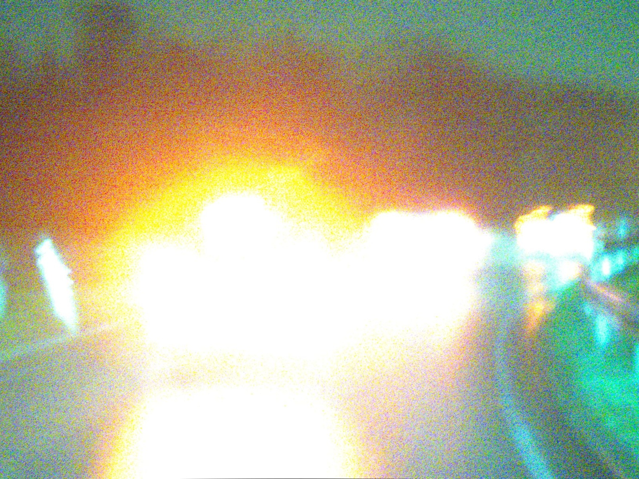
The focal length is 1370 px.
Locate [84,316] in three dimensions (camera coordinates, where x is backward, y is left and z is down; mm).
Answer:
(-18810, 3241, 1054)

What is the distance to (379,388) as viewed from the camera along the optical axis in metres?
11.8

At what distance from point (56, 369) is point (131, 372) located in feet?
4.60

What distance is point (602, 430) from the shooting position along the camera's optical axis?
31.3 ft

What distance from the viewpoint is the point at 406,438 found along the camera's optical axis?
9378 mm

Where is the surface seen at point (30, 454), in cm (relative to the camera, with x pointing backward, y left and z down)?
(-856, 182, 134)

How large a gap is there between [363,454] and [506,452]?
941mm

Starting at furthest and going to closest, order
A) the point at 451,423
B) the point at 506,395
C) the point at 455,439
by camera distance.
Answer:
the point at 506,395
the point at 451,423
the point at 455,439

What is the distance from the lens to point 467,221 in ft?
91.0

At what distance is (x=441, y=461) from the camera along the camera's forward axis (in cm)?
854

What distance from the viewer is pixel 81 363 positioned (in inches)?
536

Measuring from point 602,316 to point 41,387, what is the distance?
893cm

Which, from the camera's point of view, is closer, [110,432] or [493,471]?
[493,471]

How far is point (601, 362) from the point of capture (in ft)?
43.2

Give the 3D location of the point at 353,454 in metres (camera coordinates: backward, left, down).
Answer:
(-8.67, -0.22, 1.35)

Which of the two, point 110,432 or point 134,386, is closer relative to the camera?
point 110,432

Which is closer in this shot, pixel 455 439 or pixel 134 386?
pixel 455 439

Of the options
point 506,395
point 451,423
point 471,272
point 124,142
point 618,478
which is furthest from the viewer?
point 124,142

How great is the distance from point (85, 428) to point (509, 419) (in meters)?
3.09

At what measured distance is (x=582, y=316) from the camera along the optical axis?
1812cm

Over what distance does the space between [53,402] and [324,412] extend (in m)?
2.24

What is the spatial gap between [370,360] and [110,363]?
8.61ft

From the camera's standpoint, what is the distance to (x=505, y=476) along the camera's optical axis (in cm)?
795
